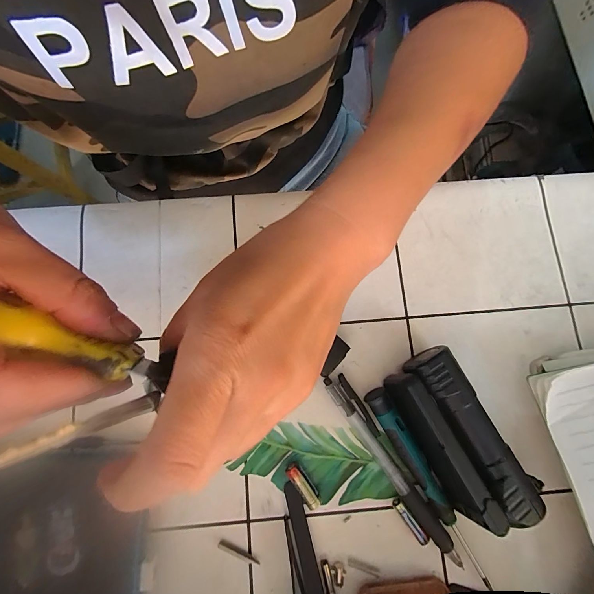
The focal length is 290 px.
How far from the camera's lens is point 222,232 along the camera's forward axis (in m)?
0.221

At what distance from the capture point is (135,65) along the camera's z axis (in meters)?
0.147

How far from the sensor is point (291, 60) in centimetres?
16.7

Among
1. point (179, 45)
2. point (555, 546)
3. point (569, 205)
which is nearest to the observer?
point (179, 45)

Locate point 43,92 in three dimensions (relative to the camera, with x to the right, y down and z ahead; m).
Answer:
(-0.135, -0.110, 0.153)

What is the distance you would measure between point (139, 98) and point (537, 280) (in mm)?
290

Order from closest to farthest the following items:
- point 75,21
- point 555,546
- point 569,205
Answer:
point 75,21 → point 555,546 → point 569,205

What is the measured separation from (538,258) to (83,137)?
0.357 m

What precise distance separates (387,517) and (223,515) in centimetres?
10.6

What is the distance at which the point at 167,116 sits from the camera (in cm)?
17.5

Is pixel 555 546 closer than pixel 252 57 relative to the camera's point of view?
No

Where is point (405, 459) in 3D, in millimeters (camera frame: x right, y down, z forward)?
(69, 103, 192)

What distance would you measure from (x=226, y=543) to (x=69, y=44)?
28.5 centimetres

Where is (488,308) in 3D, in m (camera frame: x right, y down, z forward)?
(0.141, 0.008, 0.217)

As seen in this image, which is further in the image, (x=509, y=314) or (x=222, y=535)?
(x=509, y=314)

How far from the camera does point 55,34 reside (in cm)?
12.8

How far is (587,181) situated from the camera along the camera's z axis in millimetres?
229

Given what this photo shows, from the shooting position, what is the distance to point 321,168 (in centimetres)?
38.8

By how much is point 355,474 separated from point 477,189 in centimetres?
23.0

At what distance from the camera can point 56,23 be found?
0.408 feet

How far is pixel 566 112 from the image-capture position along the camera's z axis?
741mm

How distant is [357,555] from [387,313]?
156 millimetres

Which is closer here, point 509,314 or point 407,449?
point 407,449
